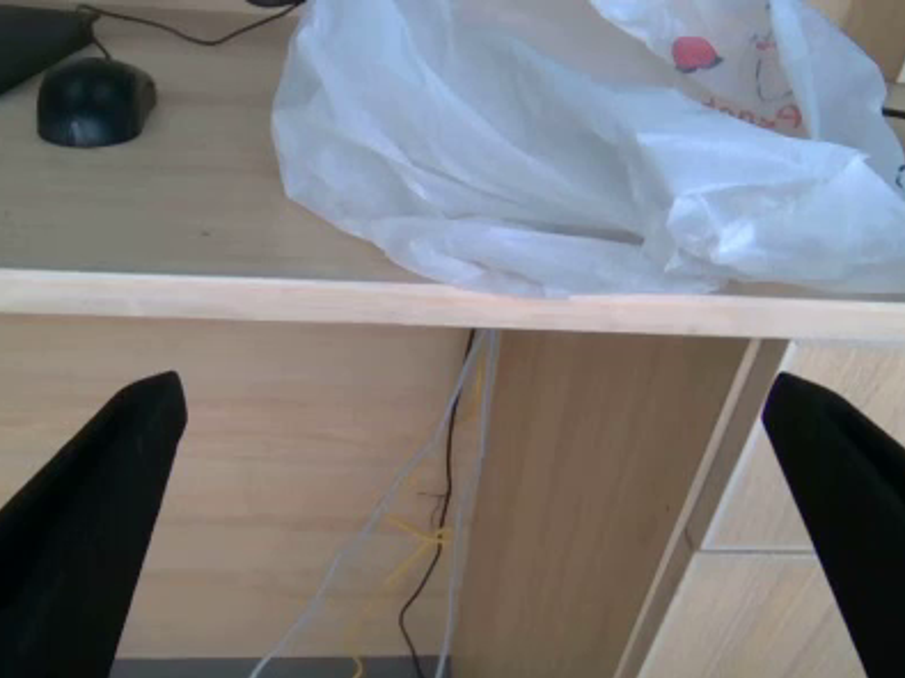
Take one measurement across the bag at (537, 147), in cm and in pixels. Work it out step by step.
True size ≈ 28.3 cm
Edge pixels: (276, 147), (901, 147)
Apparent size = 901 - 276 = 625 px
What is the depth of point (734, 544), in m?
0.402
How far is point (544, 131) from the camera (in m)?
0.258
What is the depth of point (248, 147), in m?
0.400
